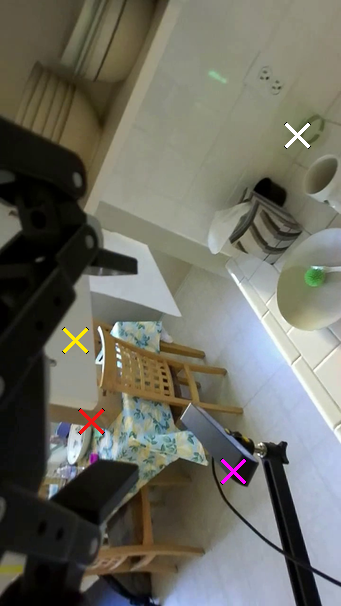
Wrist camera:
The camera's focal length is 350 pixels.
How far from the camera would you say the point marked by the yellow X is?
14.2 in

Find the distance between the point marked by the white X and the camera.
34.2 in

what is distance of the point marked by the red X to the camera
80.4 in

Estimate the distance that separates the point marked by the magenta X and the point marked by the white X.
31.8 in

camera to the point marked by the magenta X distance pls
16.5 in

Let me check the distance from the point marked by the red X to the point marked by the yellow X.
72.3 in

